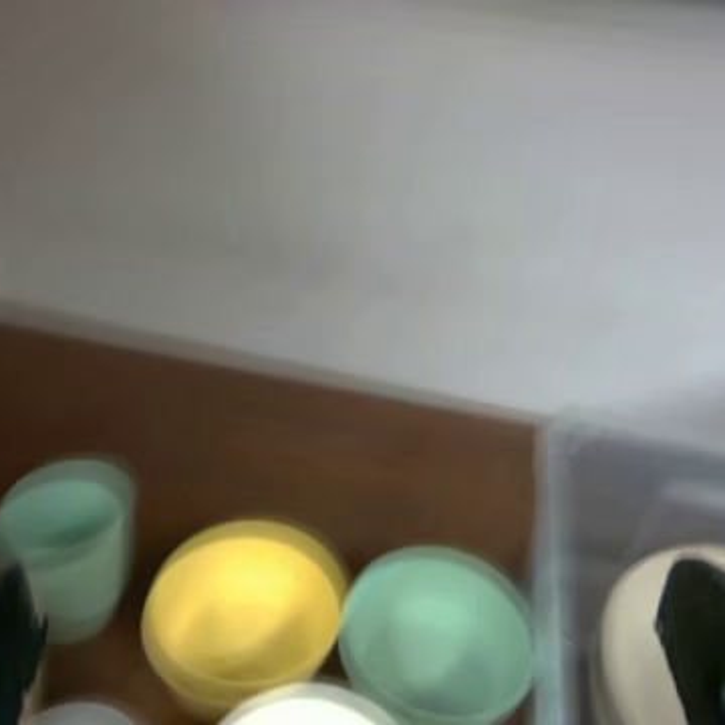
<question>Sideways adjustment for the mint cup at (438, 631) in centimetres?</question>
<answer>Right 5.6 centimeters</answer>
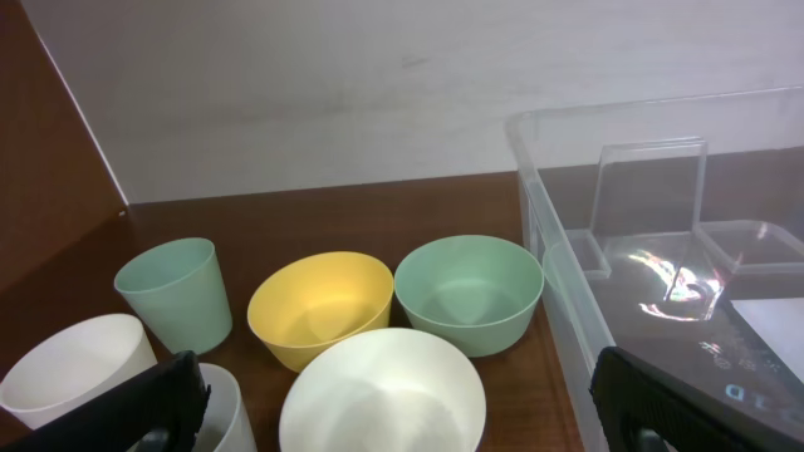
<question>Sideways adjustment for the container at (662, 181) in centimetres?</question>
<answer>Right 25.3 centimeters</answer>
